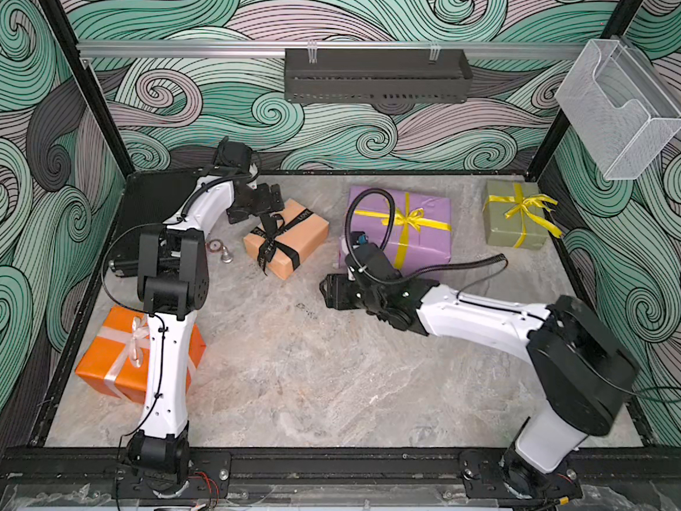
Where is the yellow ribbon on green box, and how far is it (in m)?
(526, 207), 1.062 m
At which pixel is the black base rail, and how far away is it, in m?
(24, 473), 0.759 m
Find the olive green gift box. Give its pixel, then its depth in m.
(514, 213), 1.056 m
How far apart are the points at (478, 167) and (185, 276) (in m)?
0.968
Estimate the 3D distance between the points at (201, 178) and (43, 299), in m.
0.446
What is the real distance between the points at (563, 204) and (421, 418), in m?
0.706
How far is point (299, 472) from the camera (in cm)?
75.9
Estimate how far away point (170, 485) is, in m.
0.683
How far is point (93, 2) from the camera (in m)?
0.906
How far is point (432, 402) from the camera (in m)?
0.835
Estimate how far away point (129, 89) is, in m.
1.073
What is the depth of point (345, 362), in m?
0.886
